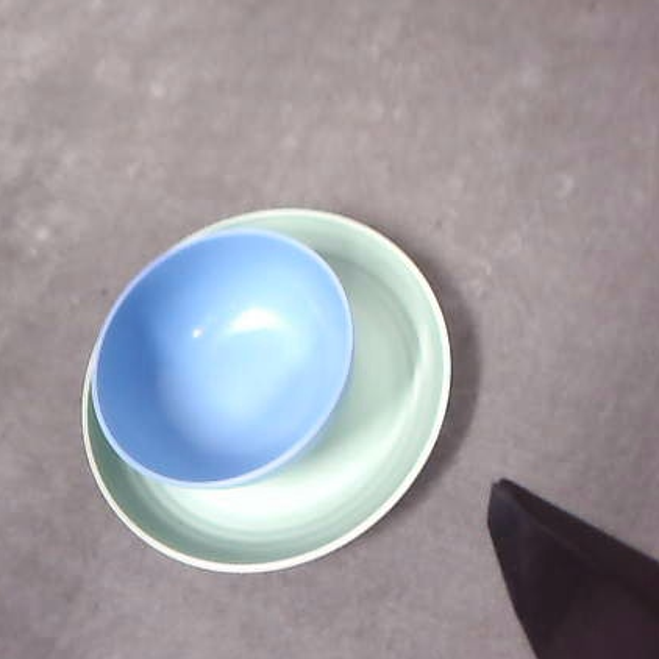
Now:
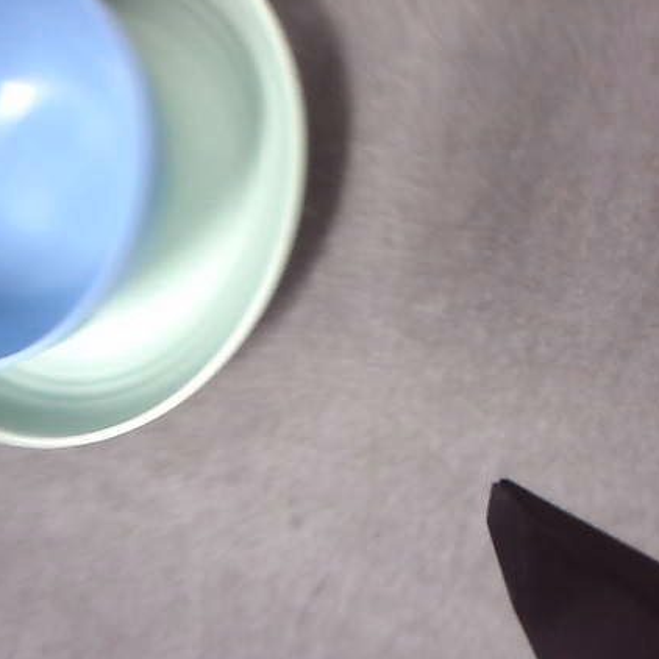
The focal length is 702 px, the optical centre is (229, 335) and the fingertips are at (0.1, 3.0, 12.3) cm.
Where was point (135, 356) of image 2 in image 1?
[290, 519]
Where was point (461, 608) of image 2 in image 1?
out of view
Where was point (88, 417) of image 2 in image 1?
[249, 557]
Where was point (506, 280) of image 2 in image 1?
[596, 502]
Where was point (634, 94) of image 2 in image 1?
out of view
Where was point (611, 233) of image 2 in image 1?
out of view
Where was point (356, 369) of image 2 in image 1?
[474, 555]
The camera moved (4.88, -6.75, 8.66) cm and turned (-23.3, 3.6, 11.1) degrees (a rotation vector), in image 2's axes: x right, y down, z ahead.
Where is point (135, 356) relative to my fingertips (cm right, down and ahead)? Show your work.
Match in image 1: (290, 519)
Lens distortion: small
With the camera's turn undone = (290, 519) rotated by (23.3, -3.6, -11.1) degrees = (251, 220)
Disparity in y = 220 - 356 = -136 px
Pixels from centre = 220 - 335 = -115 px
Depth = (focal length · move down - pixels from centre · move ahead) / disparity = (702 · (-6.75) - (-115) · 8.66) / (-136) = (-4738.5 - (-995.9)) / (-136) = -3742.6 / (-136) = 27.5 cm
Right of the camera = (x - centre x) · depth / focal length = (135 - 229) · 27.5 / 702 = -3.7 cm
Down from the camera = (y - centre y) · depth / focal length = (356 - 335) · 27.5 / 702 = 0.8 cm
From the fingertips = (right, down, depth) - fingertips = (-3.7, 0.8, 27.5) - (0.1, 3.0, 12.3) = (-3.8, -2.2, 15.2) cm
Would closing now pinch that exact spot? no
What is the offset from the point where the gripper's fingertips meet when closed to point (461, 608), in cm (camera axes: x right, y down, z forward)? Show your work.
Match in image 1: out of view, so can't triangulate
Depth by eye ≈ 23.8 cm
Right of the camera = (x - centre x) · depth / focal length = (461 - 229) · 23.8 / 702 = 7.9 cm
Down from the camera = (y - centre y) · depth / focal length = (608 - 335) · 23.8 / 702 = 9.3 cm
From the fingertips = (right, down, depth) - fingertips = (7.9, 9.3, 23.8) - (0.1, 3.0, 12.3) = (7.8, 6.3, 11.5) cm
Would closing now pinch that exact spot? no
